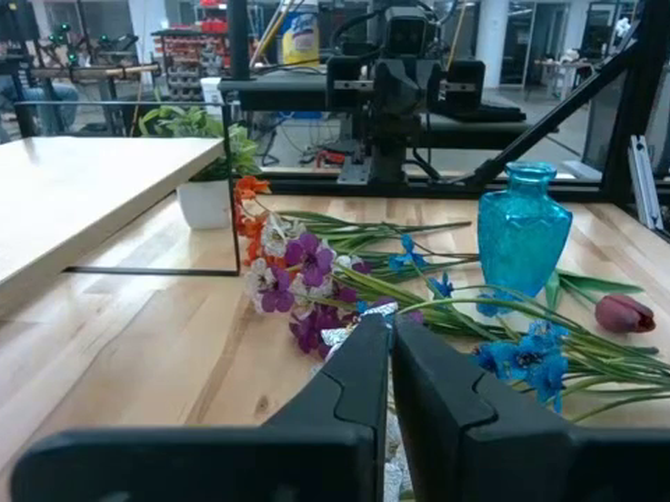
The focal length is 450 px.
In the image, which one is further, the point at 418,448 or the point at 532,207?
the point at 532,207

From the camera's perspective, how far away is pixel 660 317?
45.5cm

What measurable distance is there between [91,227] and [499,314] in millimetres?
340

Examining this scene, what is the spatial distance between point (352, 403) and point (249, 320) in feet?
1.335

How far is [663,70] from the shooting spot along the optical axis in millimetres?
649

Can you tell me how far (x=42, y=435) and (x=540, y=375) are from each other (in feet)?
1.125

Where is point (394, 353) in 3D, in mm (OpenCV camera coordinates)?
(12, 21, 92)

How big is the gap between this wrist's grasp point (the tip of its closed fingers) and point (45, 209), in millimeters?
267

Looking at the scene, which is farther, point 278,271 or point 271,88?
point 271,88

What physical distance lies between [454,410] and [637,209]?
32.98 inches

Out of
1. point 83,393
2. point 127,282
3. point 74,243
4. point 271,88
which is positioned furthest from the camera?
point 271,88

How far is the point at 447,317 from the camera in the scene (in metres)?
0.385

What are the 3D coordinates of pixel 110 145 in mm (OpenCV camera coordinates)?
(-224, -105, 457)

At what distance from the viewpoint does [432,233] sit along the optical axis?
64.9cm

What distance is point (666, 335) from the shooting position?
0.427m

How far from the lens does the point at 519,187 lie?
409 mm

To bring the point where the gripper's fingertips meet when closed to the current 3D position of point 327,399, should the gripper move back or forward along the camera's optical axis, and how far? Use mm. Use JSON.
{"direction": "back", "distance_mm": 44}

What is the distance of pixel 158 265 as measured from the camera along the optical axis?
0.574m

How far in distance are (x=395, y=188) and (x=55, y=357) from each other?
58.9cm

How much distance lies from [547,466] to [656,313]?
535mm

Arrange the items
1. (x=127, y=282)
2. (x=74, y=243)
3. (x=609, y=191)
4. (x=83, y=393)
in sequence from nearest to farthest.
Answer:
1. (x=74, y=243)
2. (x=83, y=393)
3. (x=127, y=282)
4. (x=609, y=191)

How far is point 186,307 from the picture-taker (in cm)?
48.4

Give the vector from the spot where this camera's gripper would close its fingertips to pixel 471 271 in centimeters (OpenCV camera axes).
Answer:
(15.0, 0.4, 42.9)

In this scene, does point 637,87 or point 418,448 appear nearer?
point 418,448

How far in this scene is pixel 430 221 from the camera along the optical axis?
27.29 inches

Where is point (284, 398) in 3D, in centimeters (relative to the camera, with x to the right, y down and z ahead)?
(-4.0, 11.5, 35.4)

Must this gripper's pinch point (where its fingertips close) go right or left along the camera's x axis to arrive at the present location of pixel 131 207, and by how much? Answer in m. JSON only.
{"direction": "left", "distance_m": 0.149}
